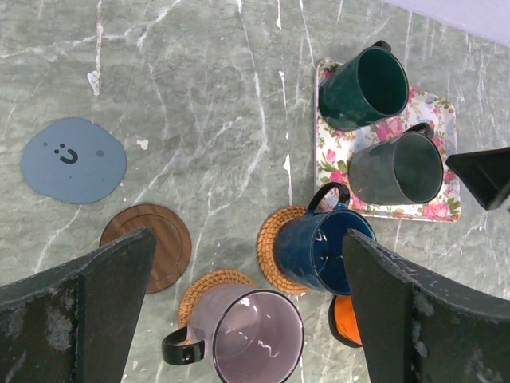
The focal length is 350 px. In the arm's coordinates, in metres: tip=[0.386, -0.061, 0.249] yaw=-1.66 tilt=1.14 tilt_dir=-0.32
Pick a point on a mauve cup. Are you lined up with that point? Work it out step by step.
Mauve cup: at (243, 331)
Where the gripper would land if lowered straight down: (149, 249)
Error right in the picture ≈ 0.103 m
Error up in the picture ≈ -0.086 m
Picture right, in the arm's axes = (cos(yaw), sin(yaw)) = (cos(-1.66), sin(-1.66)) = (-0.089, -0.996)
Picture up, in the arm's axes = (-sin(yaw), cos(yaw)) = (0.996, -0.089)
Move = error right × picture right + error up × picture up = 0.103 × (-0.089, -0.996) + (-0.086) × (0.996, -0.089) = (-0.095, -0.095) m
New position = tip + move = (0.386, -0.061) + (-0.095, -0.095) = (0.291, -0.156) m
Distance to move = √((-0.095)² + (-0.095)²) = 0.134 m
Lined up (within 0.02 m)? 0.134 ≥ 0.02, so no
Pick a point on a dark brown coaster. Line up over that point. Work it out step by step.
Dark brown coaster: at (150, 215)
Where the gripper would land if lowered straight down: (149, 249)
Error right in the picture ≈ -0.004 m
Error up in the picture ≈ 0.034 m
Picture right, in the arm's axes = (cos(yaw), sin(yaw)) = (cos(-1.66), sin(-1.66)) = (-0.089, -0.996)
Picture up, in the arm's axes = (-sin(yaw), cos(yaw)) = (0.996, -0.089)
Move = error right × picture right + error up × picture up = -0.004 × (-0.089, -0.996) + 0.034 × (0.996, -0.089) = (0.034, 0.001) m
New position = tip + move = (0.386, -0.061) + (0.034, 0.001) = (0.420, -0.060) m
Distance to move = √(0.034² + 0.001²) = 0.034 m
Lined up to begin with (within 0.02 m)? 0.034 ≥ 0.02, so no
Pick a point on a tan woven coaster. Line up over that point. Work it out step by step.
Tan woven coaster: at (288, 213)
Where the gripper would land if lowered straight down: (149, 249)
Error right in the picture ≈ 0.161 m
Error up in the picture ≈ 0.049 m
Picture right, in the arm's axes = (cos(yaw), sin(yaw)) = (cos(-1.66), sin(-1.66)) = (-0.089, -0.996)
Picture up, in the arm's axes = (-sin(yaw), cos(yaw)) = (0.996, -0.089)
Move = error right × picture right + error up × picture up = 0.161 × (-0.089, -0.996) + 0.049 × (0.996, -0.089) = (0.034, -0.165) m
New position = tip + move = (0.386, -0.061) + (0.034, -0.165) = (0.420, -0.226) m
Distance to move = √(0.034² + (-0.165)²) = 0.168 m
Lined up to begin with (within 0.02 m)? 0.168 ≥ 0.02, so no
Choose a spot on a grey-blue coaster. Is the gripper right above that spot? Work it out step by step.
Grey-blue coaster: at (74, 161)
Where the gripper would land if lowered straight down: (149, 249)
Error right in the picture ≈ -0.078 m
Error up in the picture ≈ 0.080 m
Picture right, in the arm's axes = (cos(yaw), sin(yaw)) = (cos(-1.66), sin(-1.66)) = (-0.089, -0.996)
Picture up, in the arm's axes = (-sin(yaw), cos(yaw)) = (0.996, -0.089)
Move = error right × picture right + error up × picture up = -0.078 × (-0.089, -0.996) + 0.080 × (0.996, -0.089) = (0.087, 0.071) m
New position = tip + move = (0.386, -0.061) + (0.087, 0.071) = (0.473, 0.010) m
Distance to move = √(0.087² + 0.071²) = 0.112 m
Lined up (within 0.02 m)? 0.112 ≥ 0.02, so no
